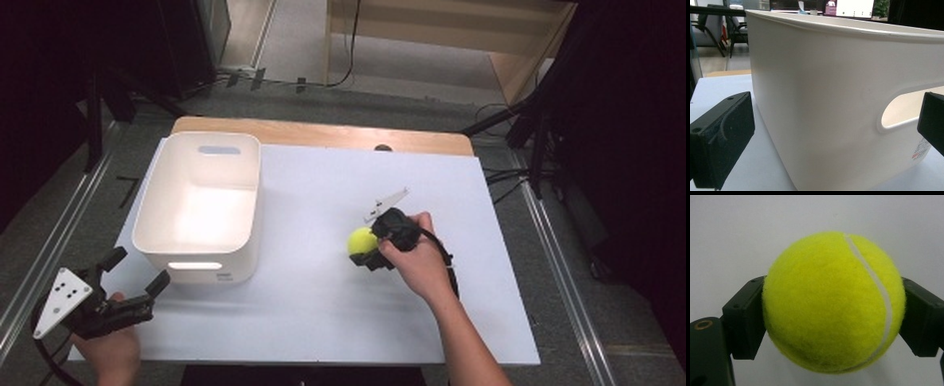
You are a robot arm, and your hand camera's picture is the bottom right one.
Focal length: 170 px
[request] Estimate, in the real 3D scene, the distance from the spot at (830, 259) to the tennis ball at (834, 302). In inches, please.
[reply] 0.6 inches
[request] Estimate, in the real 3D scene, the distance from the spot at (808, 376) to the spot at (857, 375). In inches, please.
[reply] 1.5 inches
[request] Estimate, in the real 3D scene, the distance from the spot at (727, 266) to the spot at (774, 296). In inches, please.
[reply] 4.9 inches
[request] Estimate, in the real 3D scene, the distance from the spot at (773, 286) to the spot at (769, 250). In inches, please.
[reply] 4.3 inches
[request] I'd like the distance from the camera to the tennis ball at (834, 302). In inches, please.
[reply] 2.4 inches
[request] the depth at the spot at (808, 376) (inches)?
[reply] 5.6 inches
